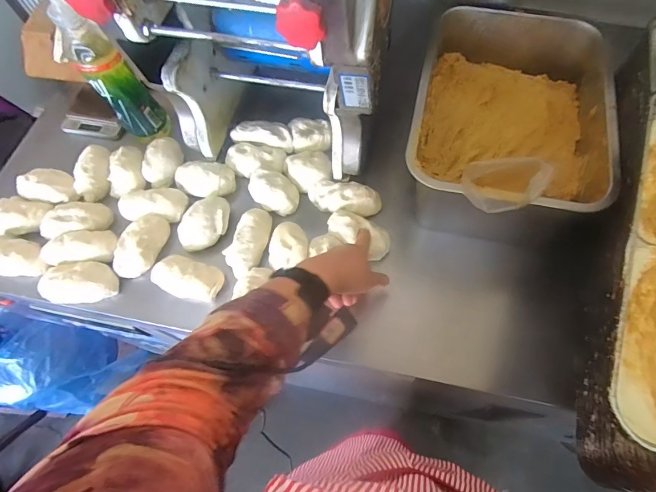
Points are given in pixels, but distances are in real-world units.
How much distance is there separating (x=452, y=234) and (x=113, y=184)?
21.54 inches

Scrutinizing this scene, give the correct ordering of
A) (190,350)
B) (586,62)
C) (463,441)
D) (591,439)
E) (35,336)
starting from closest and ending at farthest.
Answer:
1. (190,350)
2. (591,439)
3. (586,62)
4. (35,336)
5. (463,441)

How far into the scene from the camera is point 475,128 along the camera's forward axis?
59.1 cm

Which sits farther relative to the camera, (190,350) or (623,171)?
(623,171)

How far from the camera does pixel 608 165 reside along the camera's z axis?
0.45 m

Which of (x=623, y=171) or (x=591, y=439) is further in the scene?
(x=623, y=171)

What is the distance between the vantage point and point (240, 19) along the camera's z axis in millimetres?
594

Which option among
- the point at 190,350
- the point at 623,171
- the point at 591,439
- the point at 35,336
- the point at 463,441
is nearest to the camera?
the point at 190,350

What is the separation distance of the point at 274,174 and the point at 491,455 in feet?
3.47

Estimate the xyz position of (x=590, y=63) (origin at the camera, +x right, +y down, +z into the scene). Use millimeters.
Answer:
(402, -278, 564)

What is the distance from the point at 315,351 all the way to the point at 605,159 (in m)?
0.43

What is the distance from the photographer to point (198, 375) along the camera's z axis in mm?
306

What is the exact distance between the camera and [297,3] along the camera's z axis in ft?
1.16

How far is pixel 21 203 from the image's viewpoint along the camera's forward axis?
66.8 centimetres

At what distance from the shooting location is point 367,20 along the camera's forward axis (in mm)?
407

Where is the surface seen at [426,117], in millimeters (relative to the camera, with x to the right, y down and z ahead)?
(154, -196, 597)

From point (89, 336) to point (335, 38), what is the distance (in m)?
1.04

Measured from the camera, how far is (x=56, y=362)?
1053mm

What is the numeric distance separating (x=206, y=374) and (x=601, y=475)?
0.43m

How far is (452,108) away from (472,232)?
0.20 metres

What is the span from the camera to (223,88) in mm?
670

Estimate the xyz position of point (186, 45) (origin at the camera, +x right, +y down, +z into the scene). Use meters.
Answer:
(-0.183, -0.265, 0.562)
